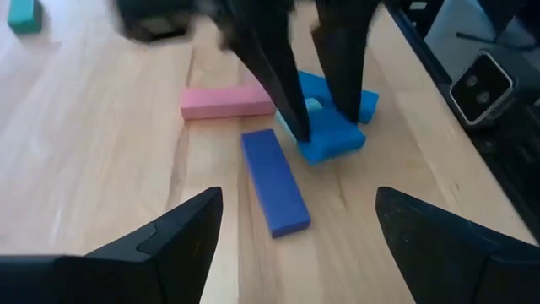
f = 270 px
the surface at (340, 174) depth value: 0.20 meters
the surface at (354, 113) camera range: 0.17 meters
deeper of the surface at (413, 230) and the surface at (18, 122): the surface at (18, 122)
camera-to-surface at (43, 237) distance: 0.17 meters
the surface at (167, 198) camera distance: 0.18 meters
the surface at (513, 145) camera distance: 0.20 meters
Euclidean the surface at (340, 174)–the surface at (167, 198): 0.12 meters
